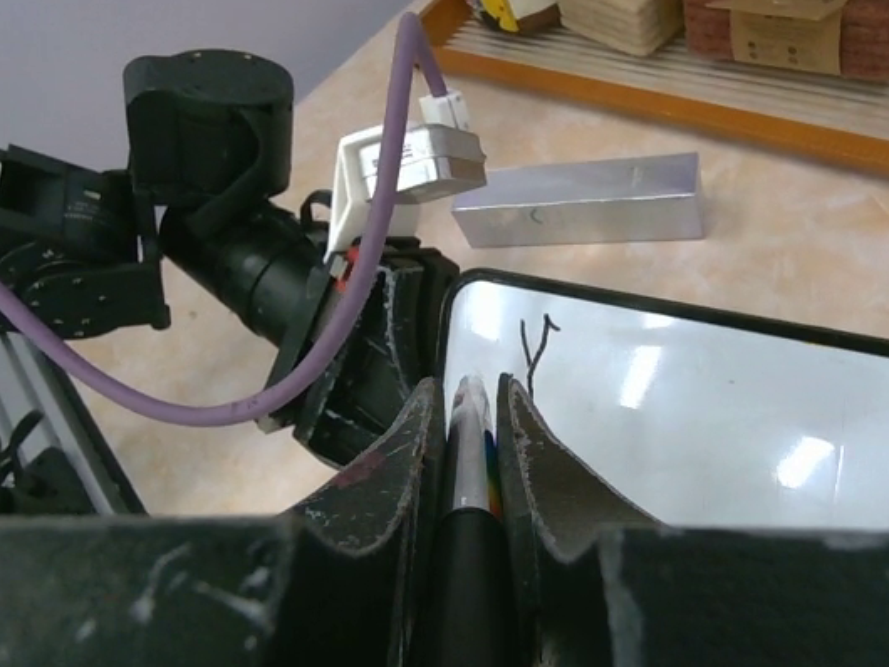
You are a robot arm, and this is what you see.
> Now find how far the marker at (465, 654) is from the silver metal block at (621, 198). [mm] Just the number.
374
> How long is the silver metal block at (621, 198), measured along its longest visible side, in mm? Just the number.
167
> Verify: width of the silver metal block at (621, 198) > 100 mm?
Nope.
